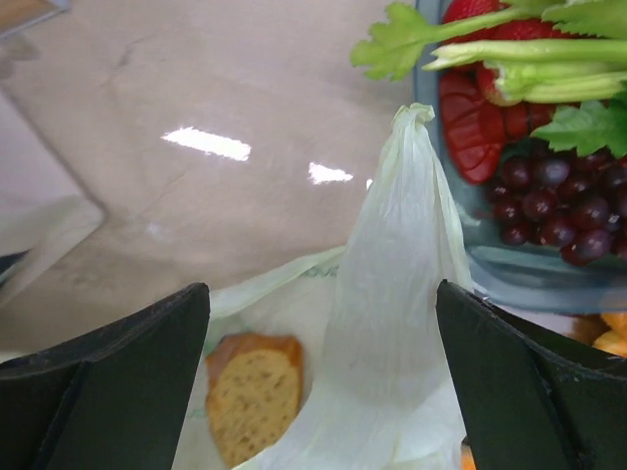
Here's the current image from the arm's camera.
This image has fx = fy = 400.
What is the direct line distance between the surface at (66,242) and the surface at (159,272)? In inches, please. Round it. Answer: ~3 inches.
i need the depth for the surface at (540,99)
In inches, please. Round it. Answer: ~7 inches.
Depth to the surface at (306,376), please. In inches, please. Round it. Answer: ~12 inches.
Which one is closer up, the surface at (111,47) or the surface at (575,353)? Answer: The surface at (575,353).
How far into the scene is the surface at (66,242), counting from the camera? In inches, please. Round it. Answer: ~12 inches.
